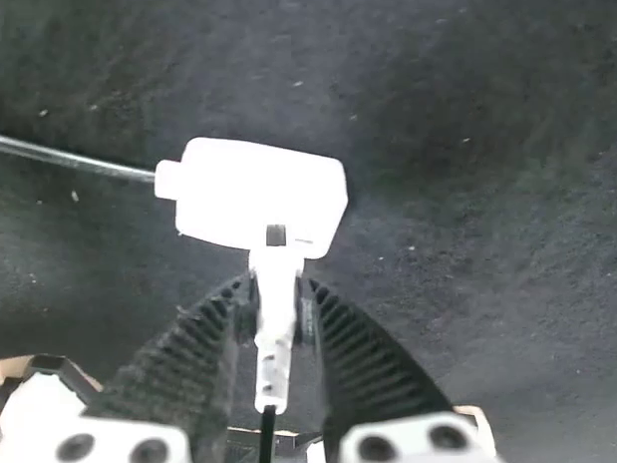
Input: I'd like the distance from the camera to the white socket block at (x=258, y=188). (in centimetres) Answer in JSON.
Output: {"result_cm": 13.2}
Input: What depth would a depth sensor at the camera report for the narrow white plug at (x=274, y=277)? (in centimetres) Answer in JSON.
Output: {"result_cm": 12.7}
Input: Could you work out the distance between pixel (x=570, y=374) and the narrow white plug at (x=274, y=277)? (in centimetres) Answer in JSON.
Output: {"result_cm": 18.5}
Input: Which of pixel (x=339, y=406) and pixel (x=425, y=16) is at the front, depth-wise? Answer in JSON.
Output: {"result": "pixel (x=339, y=406)"}
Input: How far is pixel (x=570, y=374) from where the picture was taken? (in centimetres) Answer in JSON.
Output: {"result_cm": 23.1}
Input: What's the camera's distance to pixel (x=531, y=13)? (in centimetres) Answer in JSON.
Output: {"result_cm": 11.6}
